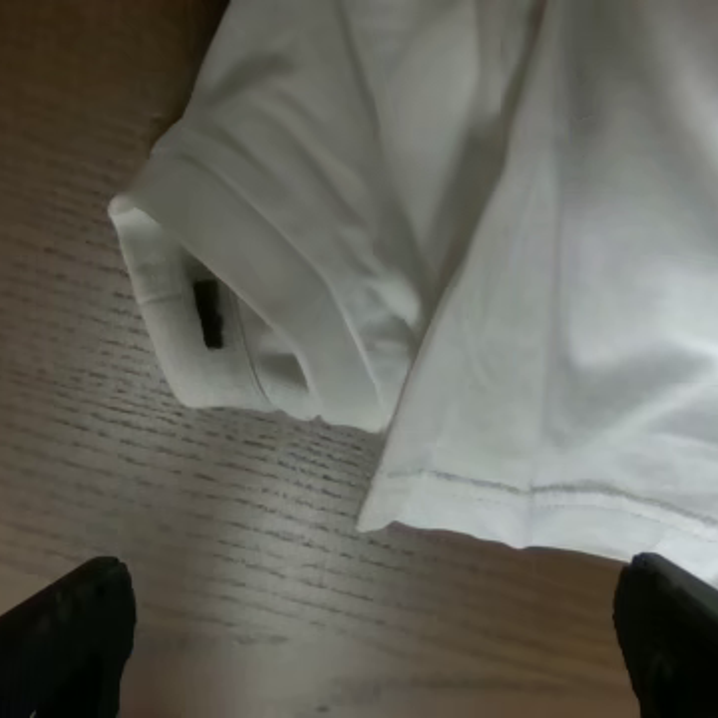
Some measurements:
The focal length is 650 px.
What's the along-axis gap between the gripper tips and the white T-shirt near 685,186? Something like 0.091 metres.
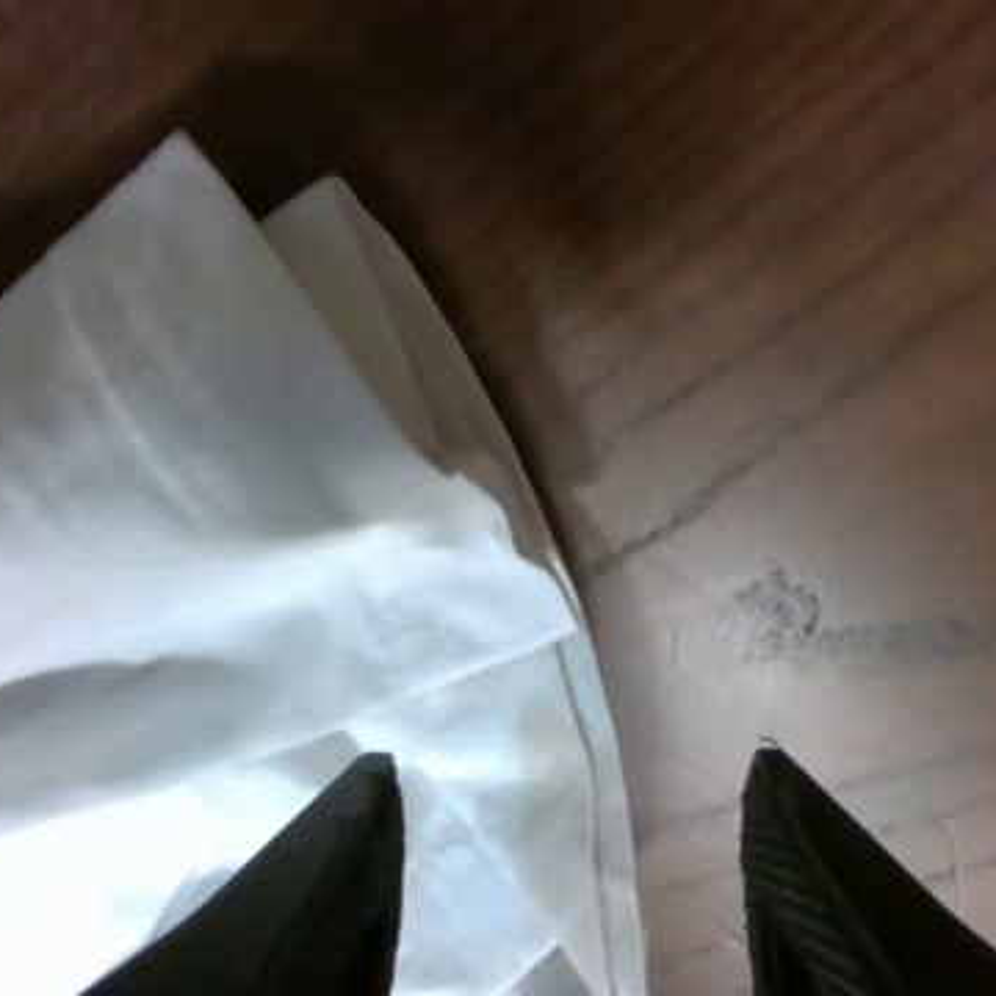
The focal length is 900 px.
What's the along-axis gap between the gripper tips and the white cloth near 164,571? Something like 0.034 metres.
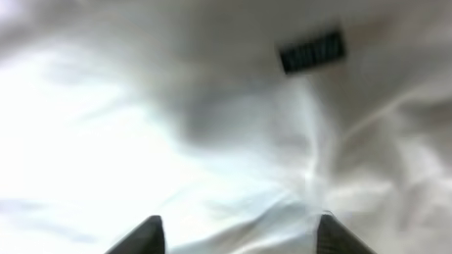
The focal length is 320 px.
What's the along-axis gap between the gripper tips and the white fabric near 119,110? Something like 0.045 metres.
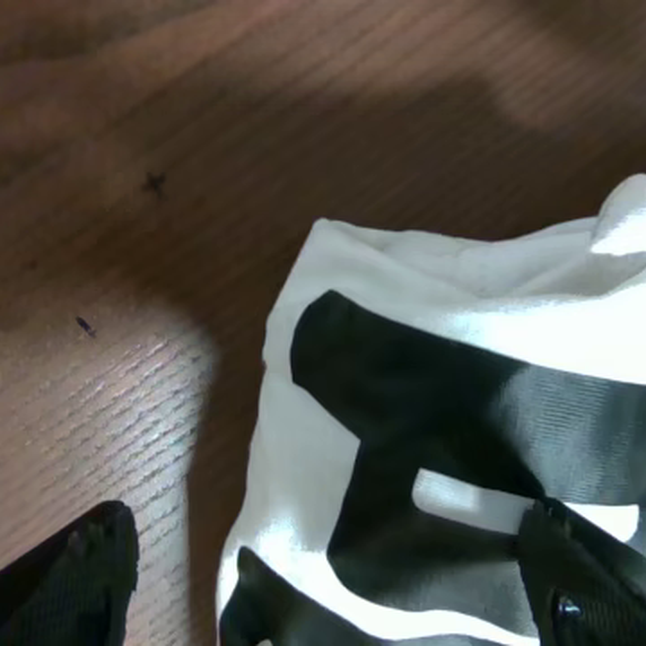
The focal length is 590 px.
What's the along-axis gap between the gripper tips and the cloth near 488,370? Something like 0.018 metres.
